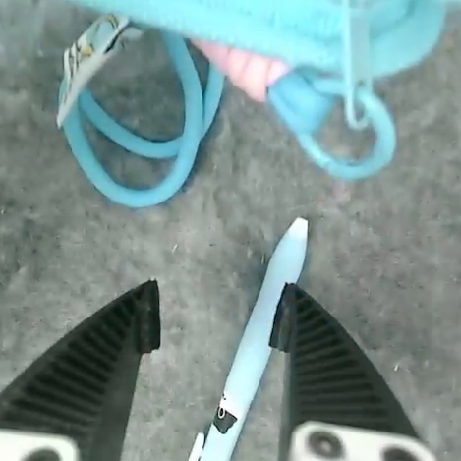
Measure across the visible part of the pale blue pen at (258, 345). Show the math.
True size ≈ 1.1 cm
Edge pixels: (242, 339), (270, 350)
Size in pixels = √((270 - 242)² + (350 - 339)²) = 30 px
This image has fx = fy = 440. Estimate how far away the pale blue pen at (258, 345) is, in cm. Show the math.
Depth = focal length × true size / size in pixels = 440 × 1.1 / 30 = 16.1 cm
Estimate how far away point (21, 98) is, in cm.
15.0
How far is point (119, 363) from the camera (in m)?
0.099
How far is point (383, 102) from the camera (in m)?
0.151
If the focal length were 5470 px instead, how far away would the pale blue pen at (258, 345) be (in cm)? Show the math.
Depth = focal length × true size / size in pixels = 5470 × 1.1 / 30 = 200.6 cm
